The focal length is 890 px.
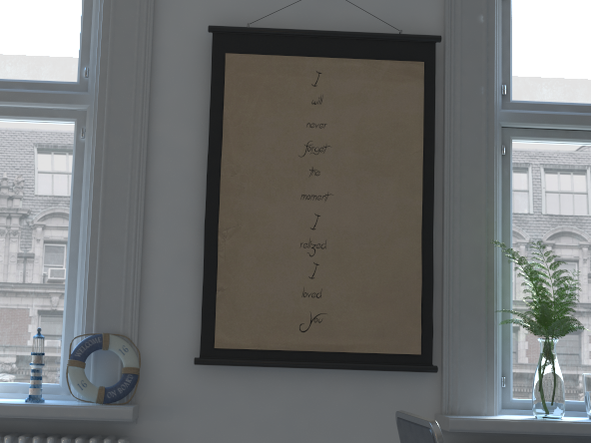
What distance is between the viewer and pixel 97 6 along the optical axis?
3.10m

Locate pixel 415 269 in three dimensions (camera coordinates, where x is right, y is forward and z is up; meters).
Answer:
(0.39, 2.93, -0.16)

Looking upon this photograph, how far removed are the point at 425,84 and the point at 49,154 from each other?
1.32 metres

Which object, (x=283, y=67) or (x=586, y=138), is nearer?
(x=283, y=67)

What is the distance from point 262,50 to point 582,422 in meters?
1.58

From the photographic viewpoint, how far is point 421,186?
9.75 ft

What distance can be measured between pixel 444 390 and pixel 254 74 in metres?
1.22

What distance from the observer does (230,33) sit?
2998 mm

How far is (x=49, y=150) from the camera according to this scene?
3.06m

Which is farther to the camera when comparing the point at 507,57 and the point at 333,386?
the point at 507,57

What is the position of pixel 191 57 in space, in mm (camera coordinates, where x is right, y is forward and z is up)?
(-356, 3022, 559)

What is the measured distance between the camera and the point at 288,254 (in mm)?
2902

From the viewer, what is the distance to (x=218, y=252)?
2883mm

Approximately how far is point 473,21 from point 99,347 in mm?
1676

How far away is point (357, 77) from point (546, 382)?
3.84 feet

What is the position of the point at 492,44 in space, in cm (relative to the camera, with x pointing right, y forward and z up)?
(67, 309, 61)

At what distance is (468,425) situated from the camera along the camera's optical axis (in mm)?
2719

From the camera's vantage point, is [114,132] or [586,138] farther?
[586,138]

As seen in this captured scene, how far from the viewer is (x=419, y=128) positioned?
3.00 meters

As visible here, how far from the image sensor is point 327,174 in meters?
2.95

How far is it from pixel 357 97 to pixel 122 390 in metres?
1.24
